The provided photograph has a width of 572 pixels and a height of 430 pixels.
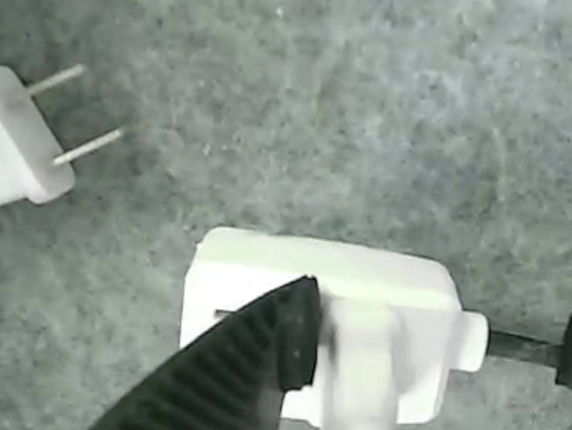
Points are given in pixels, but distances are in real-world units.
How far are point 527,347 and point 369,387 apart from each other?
37mm

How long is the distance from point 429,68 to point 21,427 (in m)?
0.11

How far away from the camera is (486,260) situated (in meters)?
0.13

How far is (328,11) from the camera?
0.12 meters

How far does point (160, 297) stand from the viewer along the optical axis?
0.14 metres

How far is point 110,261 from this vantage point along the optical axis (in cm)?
13.8

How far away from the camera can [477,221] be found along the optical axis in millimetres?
126

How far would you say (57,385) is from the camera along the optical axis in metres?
0.15

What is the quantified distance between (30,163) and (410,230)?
0.218 feet

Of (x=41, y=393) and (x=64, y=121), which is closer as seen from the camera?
(x=64, y=121)

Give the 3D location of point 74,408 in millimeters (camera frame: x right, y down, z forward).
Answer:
(-42, 39, 152)

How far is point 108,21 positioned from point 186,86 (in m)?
0.02

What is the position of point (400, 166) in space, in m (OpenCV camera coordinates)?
(0.020, -0.009, 0.124)

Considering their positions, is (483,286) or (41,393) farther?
(41,393)

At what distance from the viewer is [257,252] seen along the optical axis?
132mm

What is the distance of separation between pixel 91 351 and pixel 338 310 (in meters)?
0.05

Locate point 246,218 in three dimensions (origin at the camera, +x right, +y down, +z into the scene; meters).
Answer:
(-0.007, 0.001, 0.131)

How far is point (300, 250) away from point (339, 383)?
2.6 centimetres

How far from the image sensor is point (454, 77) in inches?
4.59

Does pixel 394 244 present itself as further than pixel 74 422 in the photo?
No

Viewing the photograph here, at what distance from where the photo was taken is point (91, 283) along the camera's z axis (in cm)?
14.0
